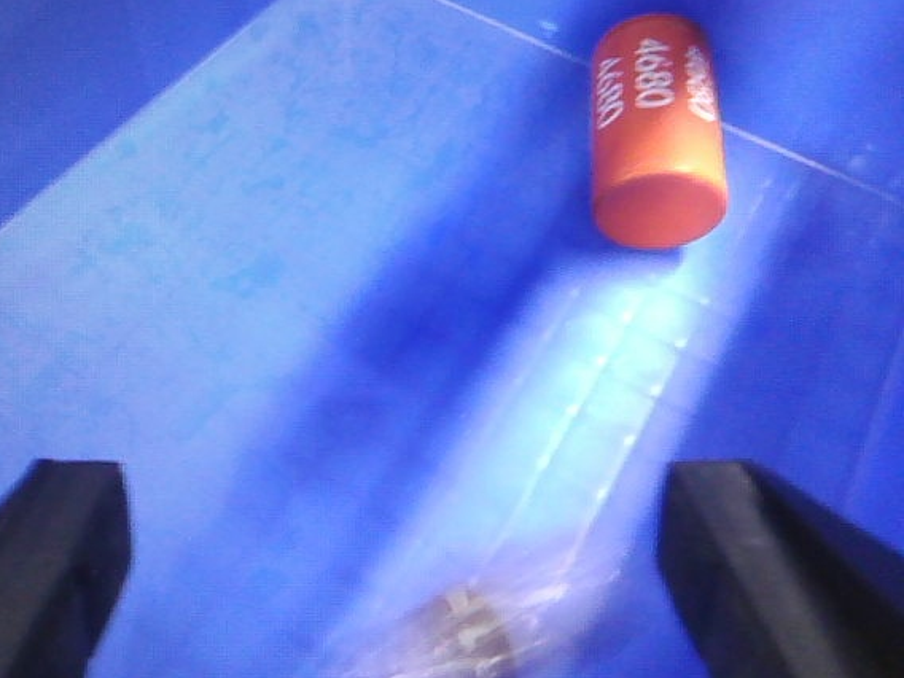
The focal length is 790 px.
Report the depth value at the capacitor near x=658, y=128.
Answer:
11.8 inches.
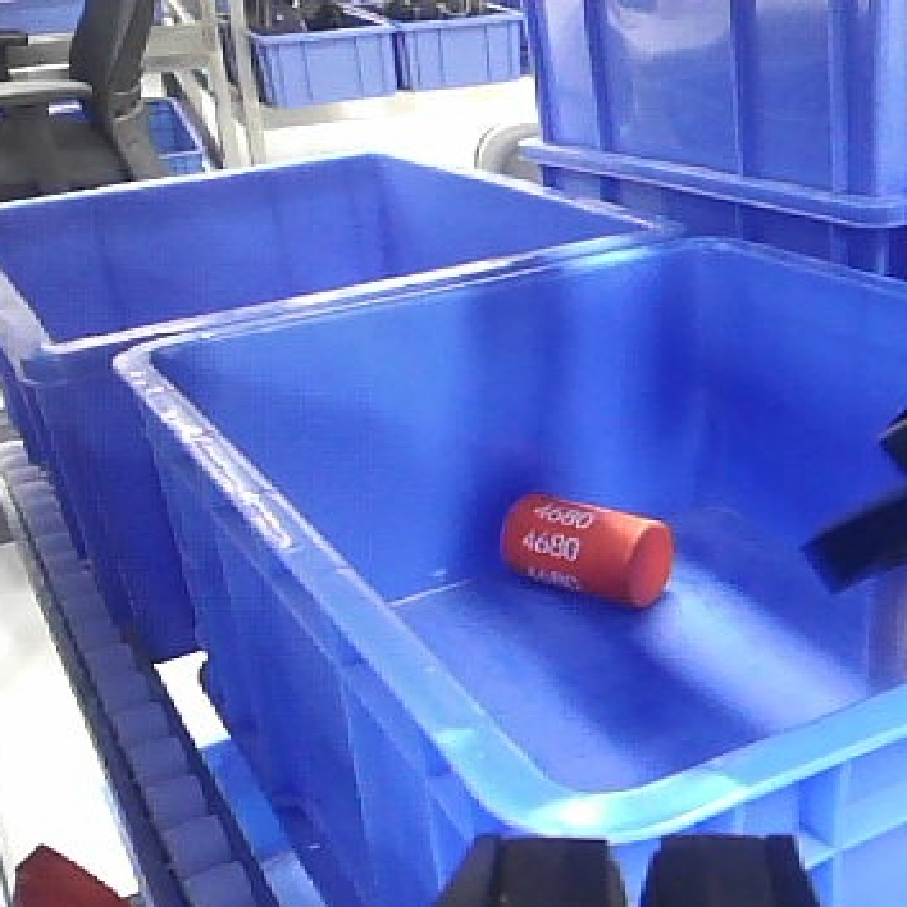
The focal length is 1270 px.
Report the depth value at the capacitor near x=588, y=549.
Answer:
24.9 inches.
